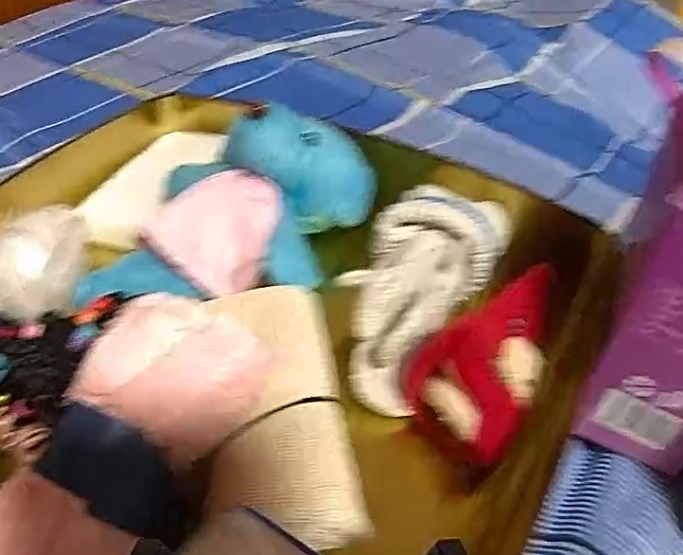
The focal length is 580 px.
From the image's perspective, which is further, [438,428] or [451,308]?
[451,308]

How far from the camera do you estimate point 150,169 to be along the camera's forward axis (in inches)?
12.62

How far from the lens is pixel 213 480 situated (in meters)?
0.17

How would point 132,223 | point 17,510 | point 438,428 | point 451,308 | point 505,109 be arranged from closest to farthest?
point 17,510
point 438,428
point 451,308
point 132,223
point 505,109

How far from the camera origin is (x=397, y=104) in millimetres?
452

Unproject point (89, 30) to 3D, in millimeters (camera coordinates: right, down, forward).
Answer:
(-297, -319, 628)

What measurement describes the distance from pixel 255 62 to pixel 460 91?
182 mm

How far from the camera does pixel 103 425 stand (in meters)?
0.15

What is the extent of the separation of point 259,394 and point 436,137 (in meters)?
0.28

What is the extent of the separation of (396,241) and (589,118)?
0.33 meters

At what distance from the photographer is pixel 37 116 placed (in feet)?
1.45

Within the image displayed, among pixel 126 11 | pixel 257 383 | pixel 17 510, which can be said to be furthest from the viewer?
pixel 126 11

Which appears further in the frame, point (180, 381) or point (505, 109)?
point (505, 109)

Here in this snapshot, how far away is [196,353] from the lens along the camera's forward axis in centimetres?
16.6

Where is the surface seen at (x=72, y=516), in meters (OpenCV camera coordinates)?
(-0.076, 0.065, 0.140)

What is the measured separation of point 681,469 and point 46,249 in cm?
29.6

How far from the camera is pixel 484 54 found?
55.9 cm

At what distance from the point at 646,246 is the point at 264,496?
6.13 inches

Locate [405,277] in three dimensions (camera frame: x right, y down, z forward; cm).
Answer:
(2.5, 0.0, 22.7)

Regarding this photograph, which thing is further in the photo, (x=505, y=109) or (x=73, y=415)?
(x=505, y=109)

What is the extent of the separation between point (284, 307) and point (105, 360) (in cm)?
7.2

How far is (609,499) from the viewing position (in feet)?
0.66

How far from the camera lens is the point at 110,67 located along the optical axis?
52.0cm
